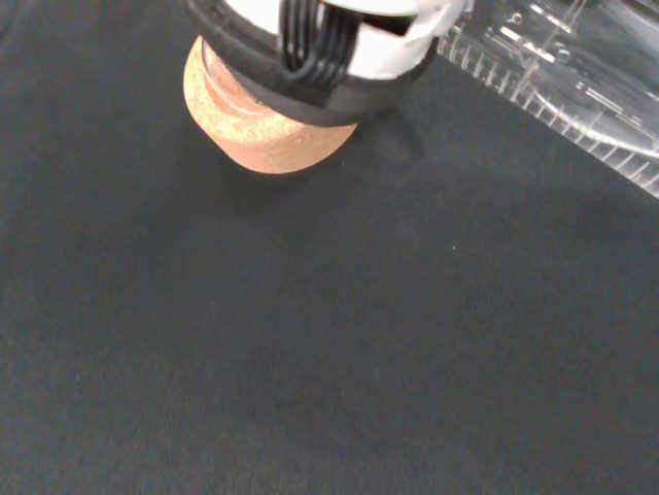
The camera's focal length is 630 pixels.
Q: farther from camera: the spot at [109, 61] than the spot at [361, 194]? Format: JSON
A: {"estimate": true}
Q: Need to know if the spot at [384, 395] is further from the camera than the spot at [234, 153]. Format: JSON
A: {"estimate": false}
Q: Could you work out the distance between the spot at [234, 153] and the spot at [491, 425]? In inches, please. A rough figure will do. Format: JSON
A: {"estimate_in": 6}
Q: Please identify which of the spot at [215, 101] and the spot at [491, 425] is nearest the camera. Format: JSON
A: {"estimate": "spot at [491, 425]"}
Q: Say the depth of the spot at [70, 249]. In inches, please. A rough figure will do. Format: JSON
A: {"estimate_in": 12}
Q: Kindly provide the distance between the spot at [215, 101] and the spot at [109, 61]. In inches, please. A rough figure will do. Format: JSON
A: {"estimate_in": 4}
